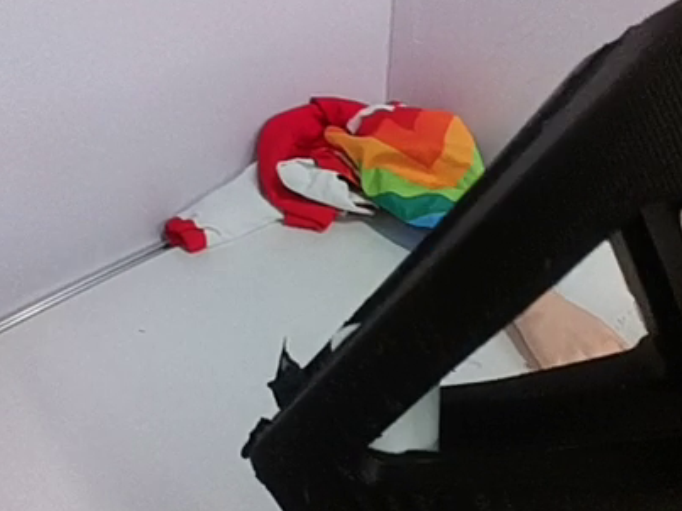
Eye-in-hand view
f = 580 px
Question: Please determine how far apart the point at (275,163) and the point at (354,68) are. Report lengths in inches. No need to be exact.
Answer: approx. 9 inches

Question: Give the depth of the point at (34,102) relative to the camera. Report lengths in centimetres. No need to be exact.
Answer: approx. 49 centimetres

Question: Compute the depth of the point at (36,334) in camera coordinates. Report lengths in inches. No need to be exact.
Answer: approx. 20 inches

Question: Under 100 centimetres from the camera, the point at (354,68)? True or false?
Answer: true

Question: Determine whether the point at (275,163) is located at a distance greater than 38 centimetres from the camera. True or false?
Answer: true

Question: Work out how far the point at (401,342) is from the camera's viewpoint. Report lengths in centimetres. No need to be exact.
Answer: approx. 6 centimetres

